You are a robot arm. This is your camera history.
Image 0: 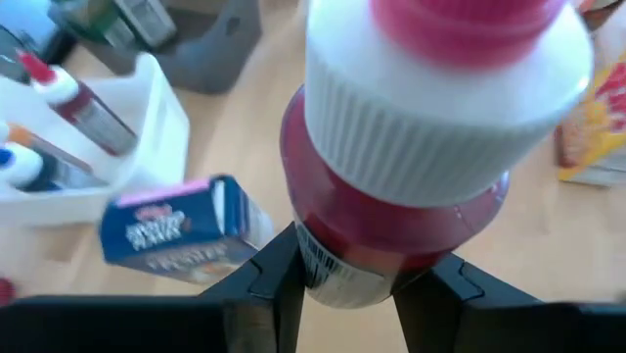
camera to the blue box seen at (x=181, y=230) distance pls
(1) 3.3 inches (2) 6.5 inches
2
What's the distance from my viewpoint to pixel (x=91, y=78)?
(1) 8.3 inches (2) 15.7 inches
2
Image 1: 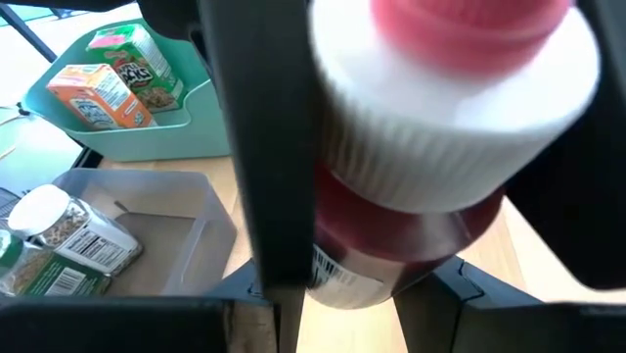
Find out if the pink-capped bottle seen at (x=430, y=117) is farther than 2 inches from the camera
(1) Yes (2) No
2
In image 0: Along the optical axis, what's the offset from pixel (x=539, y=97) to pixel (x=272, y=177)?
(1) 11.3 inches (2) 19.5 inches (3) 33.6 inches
1
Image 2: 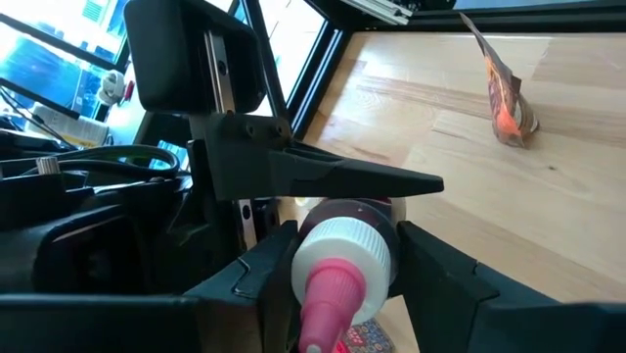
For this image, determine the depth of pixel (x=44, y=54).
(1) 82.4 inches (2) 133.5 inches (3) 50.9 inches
1
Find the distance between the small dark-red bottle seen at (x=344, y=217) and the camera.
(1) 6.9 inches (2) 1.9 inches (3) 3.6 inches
3
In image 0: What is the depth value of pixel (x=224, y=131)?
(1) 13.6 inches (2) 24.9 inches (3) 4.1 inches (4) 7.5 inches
1
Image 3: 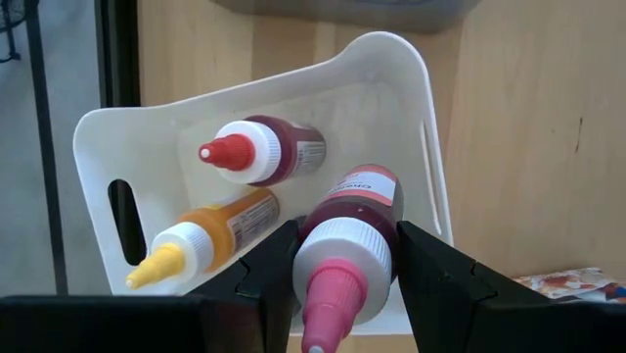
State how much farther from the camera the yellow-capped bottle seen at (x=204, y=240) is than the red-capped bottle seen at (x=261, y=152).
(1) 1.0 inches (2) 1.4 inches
1
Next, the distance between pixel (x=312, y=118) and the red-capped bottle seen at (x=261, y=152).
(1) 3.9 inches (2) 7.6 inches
1
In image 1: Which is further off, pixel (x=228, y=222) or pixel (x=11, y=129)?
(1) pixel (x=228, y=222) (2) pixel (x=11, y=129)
2
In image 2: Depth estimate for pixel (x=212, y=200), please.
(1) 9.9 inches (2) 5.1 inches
2
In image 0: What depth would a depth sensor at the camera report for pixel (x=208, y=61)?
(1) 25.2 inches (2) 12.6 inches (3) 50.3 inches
2
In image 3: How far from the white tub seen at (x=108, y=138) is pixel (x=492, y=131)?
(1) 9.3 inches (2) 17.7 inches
1
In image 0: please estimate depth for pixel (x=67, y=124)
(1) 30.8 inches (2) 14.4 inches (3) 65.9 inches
2
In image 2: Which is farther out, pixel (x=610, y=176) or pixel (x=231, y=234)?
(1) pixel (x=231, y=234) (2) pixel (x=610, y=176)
2
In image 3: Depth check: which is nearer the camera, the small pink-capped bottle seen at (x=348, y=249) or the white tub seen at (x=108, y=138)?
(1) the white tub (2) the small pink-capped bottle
2
